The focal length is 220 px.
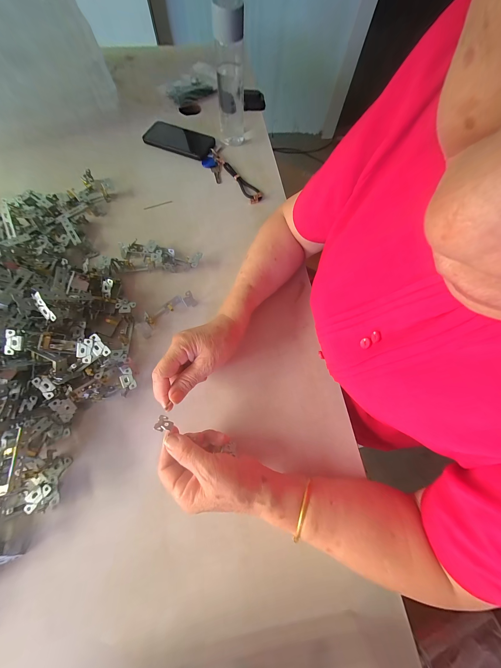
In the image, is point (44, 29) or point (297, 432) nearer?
point (297, 432)

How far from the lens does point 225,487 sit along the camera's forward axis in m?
0.23

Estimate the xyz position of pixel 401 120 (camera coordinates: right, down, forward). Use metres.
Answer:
(0.125, -0.176, 0.182)

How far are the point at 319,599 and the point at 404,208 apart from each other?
1.482ft

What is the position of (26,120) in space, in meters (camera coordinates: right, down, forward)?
(-0.484, -0.460, 0.476)

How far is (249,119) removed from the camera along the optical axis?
637mm

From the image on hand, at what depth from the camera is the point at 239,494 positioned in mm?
234

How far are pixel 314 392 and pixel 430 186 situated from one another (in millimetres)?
280

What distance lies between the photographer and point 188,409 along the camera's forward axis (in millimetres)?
327

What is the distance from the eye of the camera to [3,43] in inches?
14.40

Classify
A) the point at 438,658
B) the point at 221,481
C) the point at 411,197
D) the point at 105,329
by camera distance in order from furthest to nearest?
the point at 438,658, the point at 105,329, the point at 221,481, the point at 411,197

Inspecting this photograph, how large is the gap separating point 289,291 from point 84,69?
62.0 cm

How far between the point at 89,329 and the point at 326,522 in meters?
0.43

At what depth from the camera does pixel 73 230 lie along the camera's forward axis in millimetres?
415

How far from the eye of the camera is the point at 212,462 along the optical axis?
240 mm

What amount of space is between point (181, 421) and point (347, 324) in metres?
0.26

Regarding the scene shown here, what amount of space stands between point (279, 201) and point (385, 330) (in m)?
0.42

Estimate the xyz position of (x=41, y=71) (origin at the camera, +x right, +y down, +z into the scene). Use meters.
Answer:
(-0.403, -0.505, 0.425)

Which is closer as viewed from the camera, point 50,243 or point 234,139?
point 50,243

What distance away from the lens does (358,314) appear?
0.25 meters

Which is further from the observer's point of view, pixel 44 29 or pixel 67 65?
pixel 67 65

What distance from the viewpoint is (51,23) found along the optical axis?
1.269 feet

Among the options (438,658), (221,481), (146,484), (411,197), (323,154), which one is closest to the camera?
(411,197)
